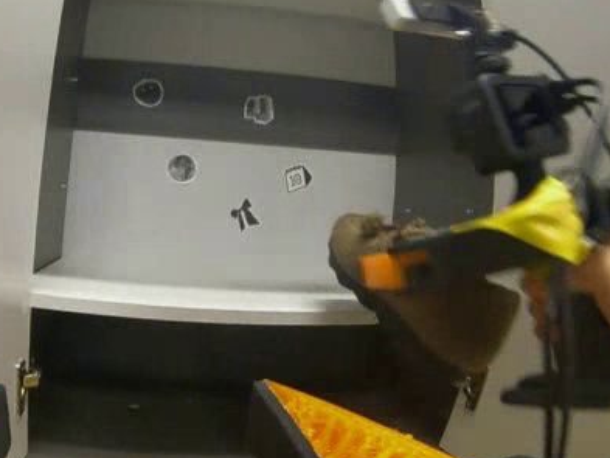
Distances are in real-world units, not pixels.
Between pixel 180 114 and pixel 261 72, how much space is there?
15.3 cm

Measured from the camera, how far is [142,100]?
72.5cm

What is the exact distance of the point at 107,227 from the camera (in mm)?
741

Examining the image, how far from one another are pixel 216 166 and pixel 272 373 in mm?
394

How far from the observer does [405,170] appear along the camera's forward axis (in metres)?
0.82

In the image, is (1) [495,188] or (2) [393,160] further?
(2) [393,160]

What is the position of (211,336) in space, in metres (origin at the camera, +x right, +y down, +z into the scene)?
(-0.139, 0.194, 0.761)

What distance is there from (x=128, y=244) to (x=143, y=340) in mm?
179

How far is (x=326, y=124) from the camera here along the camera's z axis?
801mm

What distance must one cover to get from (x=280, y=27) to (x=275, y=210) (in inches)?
13.48

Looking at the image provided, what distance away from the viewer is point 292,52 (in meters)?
0.77

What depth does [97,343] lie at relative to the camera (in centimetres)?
72.3

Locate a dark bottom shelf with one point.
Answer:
(152, 424)

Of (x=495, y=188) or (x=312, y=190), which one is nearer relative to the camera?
(x=495, y=188)

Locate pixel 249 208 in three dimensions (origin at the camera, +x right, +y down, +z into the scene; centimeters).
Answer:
(-8.9, -3.6, 79.1)

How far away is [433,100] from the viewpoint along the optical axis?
0.72 meters

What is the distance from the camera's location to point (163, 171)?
2.466 ft
